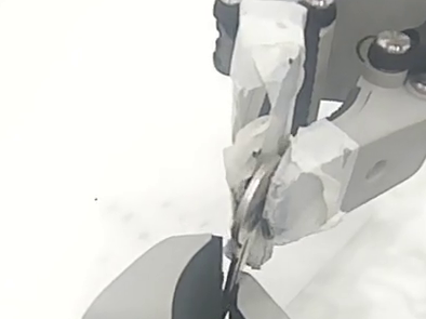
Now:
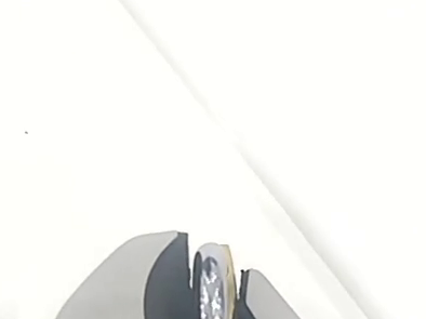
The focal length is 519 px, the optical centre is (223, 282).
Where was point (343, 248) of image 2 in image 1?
out of view
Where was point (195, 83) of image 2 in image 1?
out of view
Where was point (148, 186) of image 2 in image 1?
out of view
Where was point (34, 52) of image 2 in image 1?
out of view
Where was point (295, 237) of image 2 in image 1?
out of view
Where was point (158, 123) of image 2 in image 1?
out of view
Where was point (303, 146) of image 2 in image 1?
out of view
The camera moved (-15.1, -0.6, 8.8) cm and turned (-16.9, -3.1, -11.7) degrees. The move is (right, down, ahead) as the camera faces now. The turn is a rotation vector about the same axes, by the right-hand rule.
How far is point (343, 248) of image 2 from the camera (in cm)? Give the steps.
Match in image 1: out of view, so can't triangulate
Estimated depth: about 18.7 cm
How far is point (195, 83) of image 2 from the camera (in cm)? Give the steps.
Match in image 1: out of view, so can't triangulate
Estimated depth: about 18.8 cm
